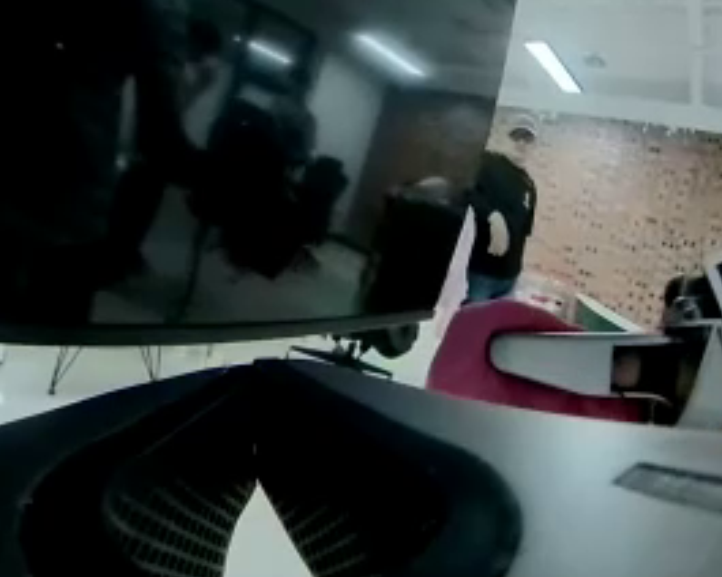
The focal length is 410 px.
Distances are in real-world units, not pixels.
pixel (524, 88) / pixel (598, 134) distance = 0.98 meters
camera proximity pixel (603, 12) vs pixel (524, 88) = pixel (603, 12)
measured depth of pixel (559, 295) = 4.14 meters
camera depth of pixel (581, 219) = 4.15 meters
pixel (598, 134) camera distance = 3.99 meters
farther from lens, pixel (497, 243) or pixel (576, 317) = pixel (576, 317)
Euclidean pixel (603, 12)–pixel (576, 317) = 2.51 meters
